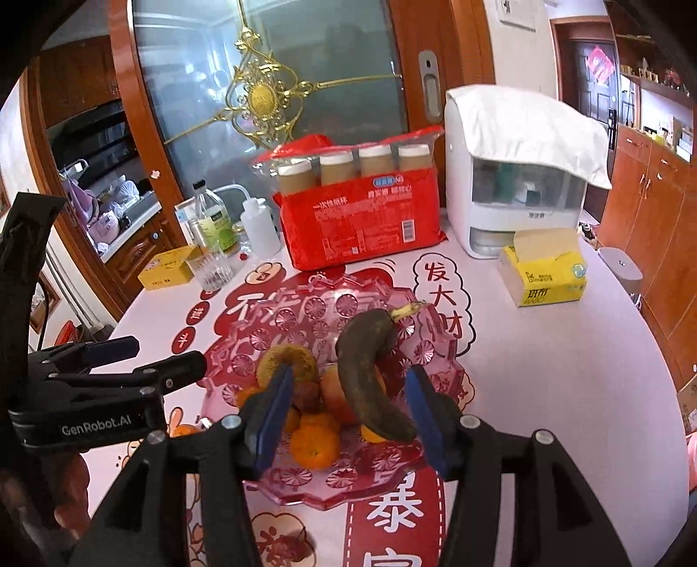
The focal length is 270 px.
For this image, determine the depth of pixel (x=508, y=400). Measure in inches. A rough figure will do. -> 10in
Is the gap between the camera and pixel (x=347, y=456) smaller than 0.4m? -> yes
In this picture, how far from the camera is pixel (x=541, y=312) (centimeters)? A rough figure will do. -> 33cm
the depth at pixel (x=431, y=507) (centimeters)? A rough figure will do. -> 19cm
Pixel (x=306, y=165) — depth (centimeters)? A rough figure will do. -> 38cm
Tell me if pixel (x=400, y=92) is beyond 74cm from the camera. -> no
